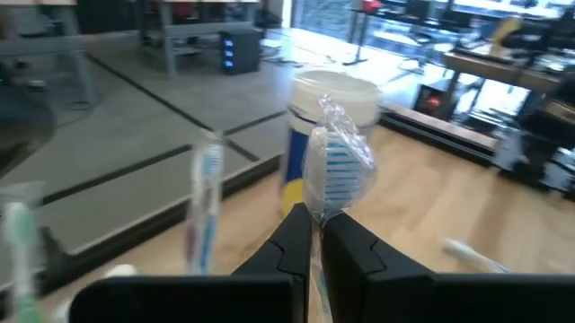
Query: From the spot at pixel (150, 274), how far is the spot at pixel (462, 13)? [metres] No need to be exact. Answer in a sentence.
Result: The distance separating the spot at pixel (150, 274) and the spot at pixel (462, 13) is roughly 4.23 metres.
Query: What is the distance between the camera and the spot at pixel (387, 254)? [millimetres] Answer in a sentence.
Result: The camera is separated from the spot at pixel (387, 254) by 67 millimetres.
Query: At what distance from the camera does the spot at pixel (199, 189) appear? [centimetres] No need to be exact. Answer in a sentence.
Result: In camera coordinates, the spot at pixel (199, 189) has a depth of 28 centimetres.
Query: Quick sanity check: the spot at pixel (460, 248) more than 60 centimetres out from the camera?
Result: no
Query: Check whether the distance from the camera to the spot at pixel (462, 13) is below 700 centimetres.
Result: yes
